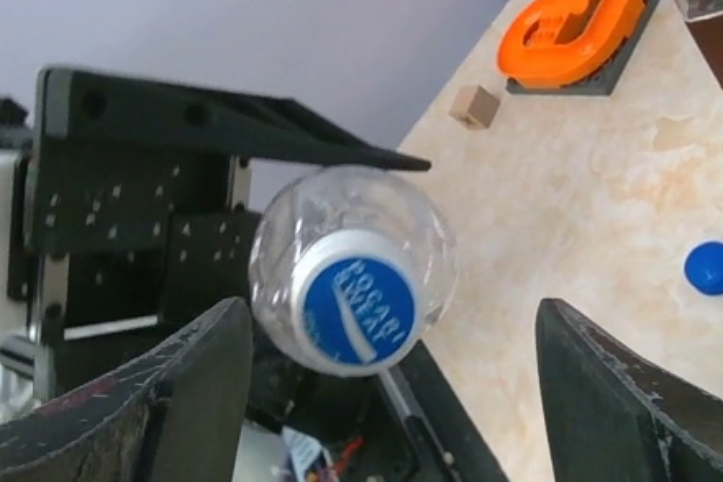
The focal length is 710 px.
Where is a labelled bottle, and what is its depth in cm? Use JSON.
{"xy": [353, 266], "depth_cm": 15.4}
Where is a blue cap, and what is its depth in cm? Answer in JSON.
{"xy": [715, 261], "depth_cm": 40.0}
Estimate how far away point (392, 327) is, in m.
0.156
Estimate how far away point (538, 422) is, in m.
0.457
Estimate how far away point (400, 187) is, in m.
0.214
